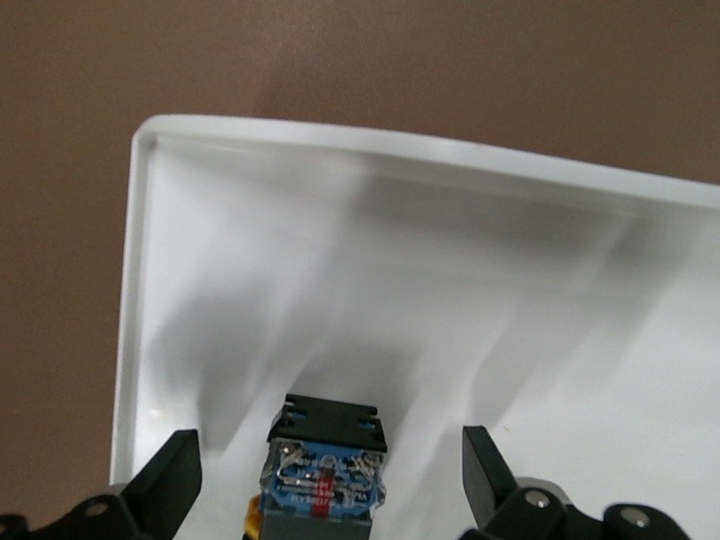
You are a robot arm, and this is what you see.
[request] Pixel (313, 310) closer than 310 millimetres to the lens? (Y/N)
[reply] Y.
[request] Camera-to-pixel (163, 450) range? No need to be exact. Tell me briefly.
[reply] It's 132 millimetres away.
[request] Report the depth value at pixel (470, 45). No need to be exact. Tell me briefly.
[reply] Maybe 208 millimetres.
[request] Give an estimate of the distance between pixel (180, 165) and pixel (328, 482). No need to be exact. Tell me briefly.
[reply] Straight line: 105 millimetres.
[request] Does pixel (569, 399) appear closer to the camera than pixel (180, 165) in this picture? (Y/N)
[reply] N.
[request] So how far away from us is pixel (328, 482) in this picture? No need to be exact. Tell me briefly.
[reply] I'd say 131 millimetres.
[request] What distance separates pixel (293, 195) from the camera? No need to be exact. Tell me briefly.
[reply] It's 141 millimetres away.
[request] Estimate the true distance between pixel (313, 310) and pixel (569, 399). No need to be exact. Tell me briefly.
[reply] That's roughly 99 millimetres.
